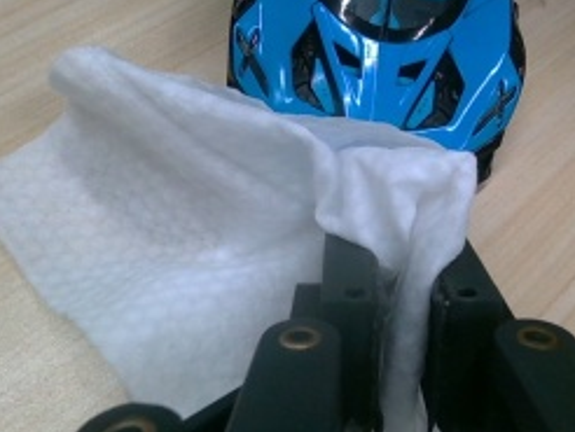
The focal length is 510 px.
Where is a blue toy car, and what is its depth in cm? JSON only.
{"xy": [377, 38], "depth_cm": 11.2}
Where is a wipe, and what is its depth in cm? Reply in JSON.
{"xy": [160, 211], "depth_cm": 9.3}
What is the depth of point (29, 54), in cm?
11.9
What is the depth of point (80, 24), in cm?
12.4
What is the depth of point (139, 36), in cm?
12.6
